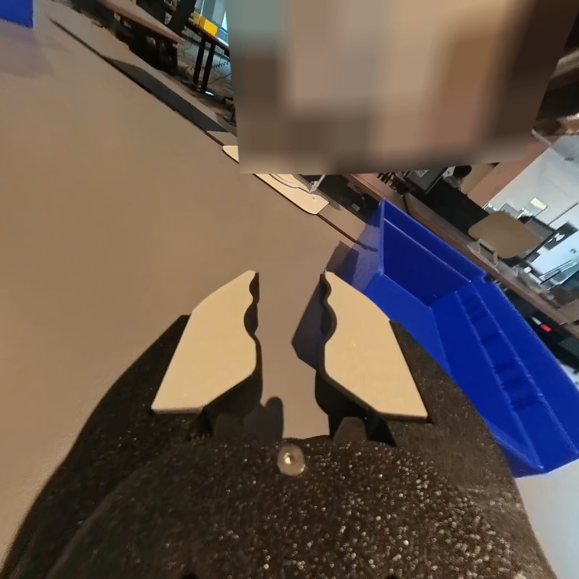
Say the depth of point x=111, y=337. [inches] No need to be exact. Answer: Maybe 6 in.
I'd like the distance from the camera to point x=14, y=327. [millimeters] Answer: I'd estimate 132 mm.
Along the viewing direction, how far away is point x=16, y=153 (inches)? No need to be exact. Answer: The camera is 8 in from point x=16, y=153.
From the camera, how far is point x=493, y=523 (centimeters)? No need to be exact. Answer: 4 cm.
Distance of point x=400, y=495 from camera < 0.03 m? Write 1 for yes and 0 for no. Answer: 0
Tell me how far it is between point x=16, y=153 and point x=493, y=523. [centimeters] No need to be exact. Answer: Looks like 36 cm.
